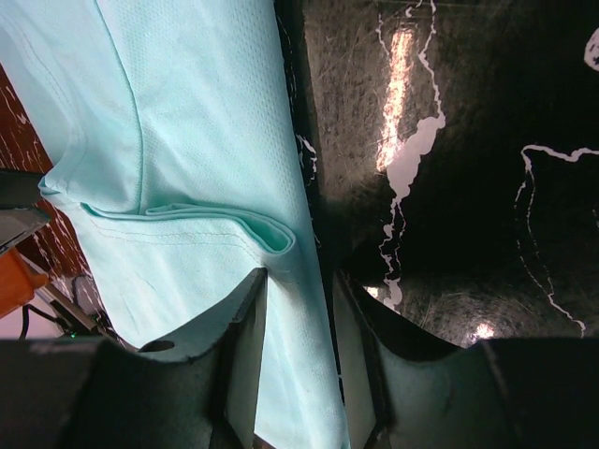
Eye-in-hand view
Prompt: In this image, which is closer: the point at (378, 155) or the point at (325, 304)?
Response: The point at (378, 155), it seems.

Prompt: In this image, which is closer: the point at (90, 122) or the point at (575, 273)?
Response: The point at (575, 273), it seems.

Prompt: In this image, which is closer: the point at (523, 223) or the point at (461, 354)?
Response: The point at (461, 354), it seems.

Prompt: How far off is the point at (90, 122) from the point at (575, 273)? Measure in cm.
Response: 22.7 centimeters

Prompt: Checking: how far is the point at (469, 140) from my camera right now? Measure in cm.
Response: Maybe 9.6 centimeters.

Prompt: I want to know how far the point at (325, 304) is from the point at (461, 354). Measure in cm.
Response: Looks like 12.2 centimeters.

